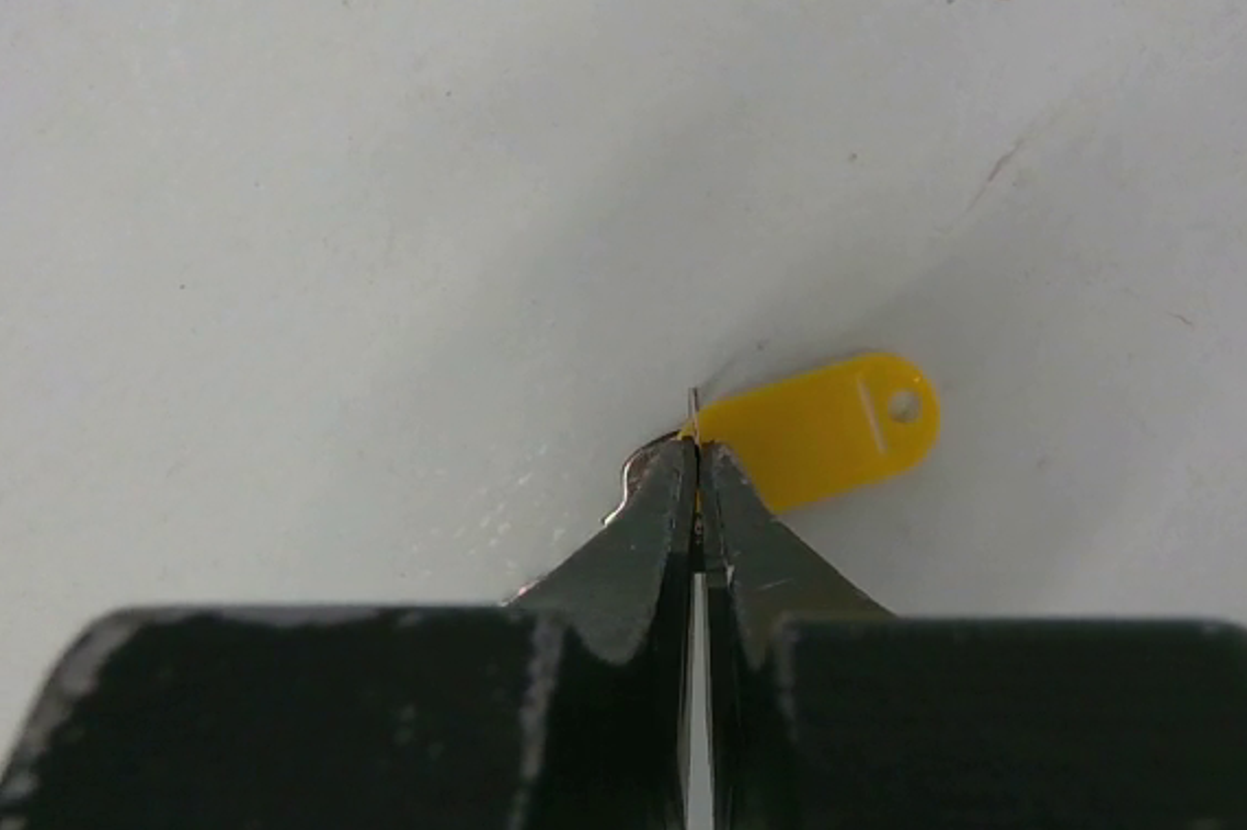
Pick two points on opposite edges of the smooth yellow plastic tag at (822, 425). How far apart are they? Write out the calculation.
Actual size ≈ 2.3 cm
Edge pixels: (806, 373), (844, 494)
Apparent size = √((844 - 806)² + (494 - 373)²) = 127 px
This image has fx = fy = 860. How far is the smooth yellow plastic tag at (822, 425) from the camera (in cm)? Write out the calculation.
Depth = focal length × actual size / apparent size = 860 × 2.3 / 127 = 15.6 cm
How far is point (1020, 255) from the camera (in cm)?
16.4
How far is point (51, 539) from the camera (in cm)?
15.6
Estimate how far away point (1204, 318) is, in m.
0.164
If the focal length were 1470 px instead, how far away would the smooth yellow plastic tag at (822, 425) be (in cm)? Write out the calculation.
Depth = focal length × actual size / apparent size = 1470 × 2.3 / 127 = 26.6 cm
